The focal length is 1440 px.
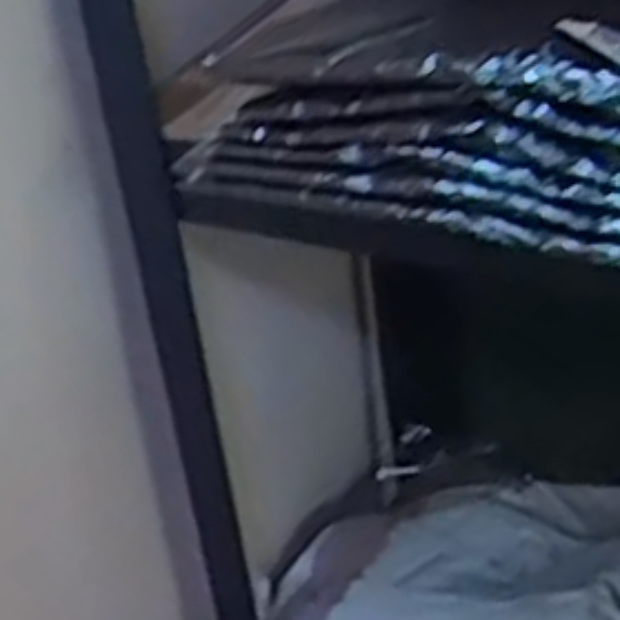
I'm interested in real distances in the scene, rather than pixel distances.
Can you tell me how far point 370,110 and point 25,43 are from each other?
232 mm

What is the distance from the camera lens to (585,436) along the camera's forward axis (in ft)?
3.851

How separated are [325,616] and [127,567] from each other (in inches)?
7.62

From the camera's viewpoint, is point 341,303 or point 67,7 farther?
point 341,303

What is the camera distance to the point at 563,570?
1.058 meters

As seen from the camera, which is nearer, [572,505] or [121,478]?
[121,478]

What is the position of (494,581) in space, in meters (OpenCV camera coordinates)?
(0.133, 0.198, 1.066)

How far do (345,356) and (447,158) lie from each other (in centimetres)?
58.3

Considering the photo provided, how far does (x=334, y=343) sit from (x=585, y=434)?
0.211 m

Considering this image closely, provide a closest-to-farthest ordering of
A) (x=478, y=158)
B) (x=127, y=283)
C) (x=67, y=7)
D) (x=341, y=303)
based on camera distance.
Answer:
(x=478, y=158) < (x=67, y=7) < (x=127, y=283) < (x=341, y=303)

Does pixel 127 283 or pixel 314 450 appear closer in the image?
pixel 127 283

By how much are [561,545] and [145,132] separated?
54.2cm

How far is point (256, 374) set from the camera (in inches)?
46.64

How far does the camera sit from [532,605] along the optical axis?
1.024 meters

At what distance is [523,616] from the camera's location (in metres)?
1.017

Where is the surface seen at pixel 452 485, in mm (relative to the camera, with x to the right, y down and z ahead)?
(117, 146, 1211)

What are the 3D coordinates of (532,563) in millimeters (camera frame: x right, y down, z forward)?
(165, 189, 1096)

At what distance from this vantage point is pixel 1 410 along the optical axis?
806 millimetres

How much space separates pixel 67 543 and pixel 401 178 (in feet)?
1.157

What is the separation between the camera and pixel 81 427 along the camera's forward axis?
846mm

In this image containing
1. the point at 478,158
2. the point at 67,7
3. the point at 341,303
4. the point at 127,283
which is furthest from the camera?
the point at 341,303

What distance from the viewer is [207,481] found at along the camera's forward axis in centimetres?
87.1

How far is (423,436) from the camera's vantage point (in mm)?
1203
